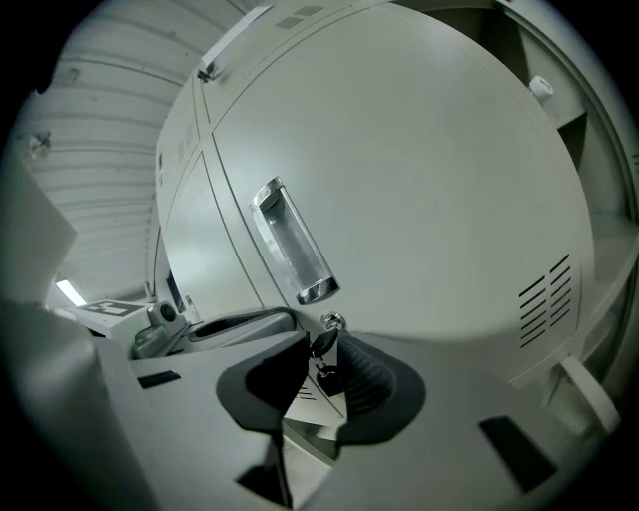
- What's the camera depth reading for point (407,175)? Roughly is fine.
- 8 cm
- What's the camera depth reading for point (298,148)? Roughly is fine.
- 10 cm
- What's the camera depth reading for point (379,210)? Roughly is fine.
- 9 cm
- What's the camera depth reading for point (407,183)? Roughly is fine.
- 8 cm
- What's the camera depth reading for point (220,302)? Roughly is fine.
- 19 cm
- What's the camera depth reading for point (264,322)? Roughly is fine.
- 11 cm
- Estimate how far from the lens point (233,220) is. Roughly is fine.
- 15 cm
